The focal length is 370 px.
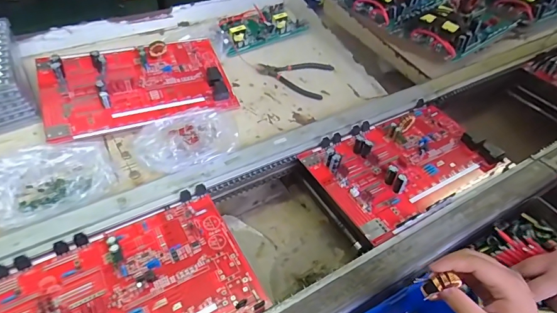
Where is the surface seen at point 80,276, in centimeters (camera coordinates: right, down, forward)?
(-24.5, 14.8, 46.1)

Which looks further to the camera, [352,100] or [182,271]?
[352,100]

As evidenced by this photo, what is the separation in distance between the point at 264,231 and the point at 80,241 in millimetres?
283

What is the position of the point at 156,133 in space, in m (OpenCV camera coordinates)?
(-0.196, -0.037, 0.599)

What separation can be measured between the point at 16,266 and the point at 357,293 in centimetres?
41.7

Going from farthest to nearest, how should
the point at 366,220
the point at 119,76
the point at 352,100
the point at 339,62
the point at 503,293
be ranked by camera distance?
the point at 339,62
the point at 352,100
the point at 119,76
the point at 366,220
the point at 503,293

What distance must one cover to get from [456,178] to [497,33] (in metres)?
0.485

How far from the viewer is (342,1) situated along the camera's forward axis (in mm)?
1043

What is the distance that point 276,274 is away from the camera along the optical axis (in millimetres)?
589

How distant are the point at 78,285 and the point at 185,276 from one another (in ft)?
0.416

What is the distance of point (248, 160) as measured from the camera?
0.597m

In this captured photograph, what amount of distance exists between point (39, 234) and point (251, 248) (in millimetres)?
302

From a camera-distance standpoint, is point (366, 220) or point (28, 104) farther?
point (28, 104)

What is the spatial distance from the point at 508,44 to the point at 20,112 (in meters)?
1.129

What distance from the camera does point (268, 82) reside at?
76.2 cm

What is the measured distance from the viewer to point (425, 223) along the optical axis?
1.703 ft

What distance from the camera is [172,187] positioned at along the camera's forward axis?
1.810 feet

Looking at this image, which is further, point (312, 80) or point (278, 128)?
point (312, 80)

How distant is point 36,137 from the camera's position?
620 millimetres

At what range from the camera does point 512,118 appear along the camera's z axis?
1.008m

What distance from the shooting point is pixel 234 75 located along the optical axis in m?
0.772

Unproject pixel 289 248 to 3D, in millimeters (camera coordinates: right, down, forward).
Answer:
(18, 154, 620)

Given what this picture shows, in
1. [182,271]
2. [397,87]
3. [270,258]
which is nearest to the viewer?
[182,271]
